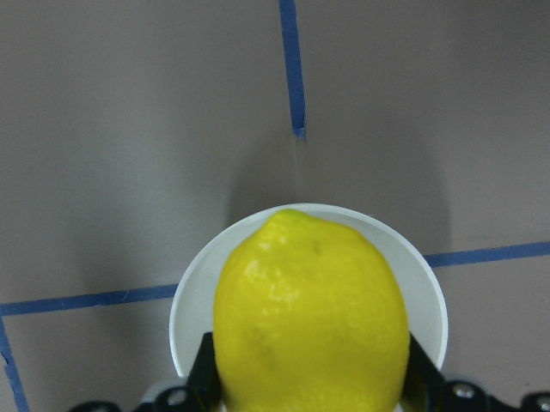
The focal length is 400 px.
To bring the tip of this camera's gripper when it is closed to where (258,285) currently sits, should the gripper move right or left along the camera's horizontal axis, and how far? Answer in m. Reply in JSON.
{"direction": "left", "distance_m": 0.018}

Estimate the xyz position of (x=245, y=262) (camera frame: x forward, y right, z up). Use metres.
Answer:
(0.130, -0.011, -0.019)

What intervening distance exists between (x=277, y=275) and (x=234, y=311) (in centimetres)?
1.8

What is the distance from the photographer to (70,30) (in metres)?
0.25

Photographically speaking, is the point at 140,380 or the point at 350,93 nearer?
the point at 350,93

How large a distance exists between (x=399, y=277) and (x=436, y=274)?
0.07 m

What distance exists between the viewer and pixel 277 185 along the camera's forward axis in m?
0.27

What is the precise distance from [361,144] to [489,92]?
0.09 meters

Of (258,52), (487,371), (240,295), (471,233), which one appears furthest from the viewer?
(487,371)

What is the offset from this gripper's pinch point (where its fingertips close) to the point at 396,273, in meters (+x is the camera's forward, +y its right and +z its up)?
(0.069, 0.056, 0.020)

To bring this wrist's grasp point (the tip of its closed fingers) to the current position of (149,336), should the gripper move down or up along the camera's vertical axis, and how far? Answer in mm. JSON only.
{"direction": "down", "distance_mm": 41}

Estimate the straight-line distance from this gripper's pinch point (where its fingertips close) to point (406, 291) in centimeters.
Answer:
9.5

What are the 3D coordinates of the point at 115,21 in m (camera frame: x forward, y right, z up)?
(0.249, -0.104, 0.114)

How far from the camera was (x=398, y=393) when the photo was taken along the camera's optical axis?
13.1 cm

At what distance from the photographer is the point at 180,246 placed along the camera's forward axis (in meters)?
0.28

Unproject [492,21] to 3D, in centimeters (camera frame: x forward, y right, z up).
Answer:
(24.5, 13.2, 11.3)

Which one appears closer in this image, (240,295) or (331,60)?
(240,295)

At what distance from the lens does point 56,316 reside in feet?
0.97

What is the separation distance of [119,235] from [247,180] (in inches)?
3.92

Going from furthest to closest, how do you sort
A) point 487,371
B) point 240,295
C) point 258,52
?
point 487,371 → point 258,52 → point 240,295

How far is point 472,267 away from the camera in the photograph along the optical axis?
0.28m

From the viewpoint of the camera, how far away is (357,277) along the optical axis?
125 mm

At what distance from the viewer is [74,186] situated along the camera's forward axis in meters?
0.27

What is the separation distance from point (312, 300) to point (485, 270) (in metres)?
0.21

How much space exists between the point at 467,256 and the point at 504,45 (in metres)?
0.14

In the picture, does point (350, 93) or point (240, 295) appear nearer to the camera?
point (240, 295)

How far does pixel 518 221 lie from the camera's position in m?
0.27
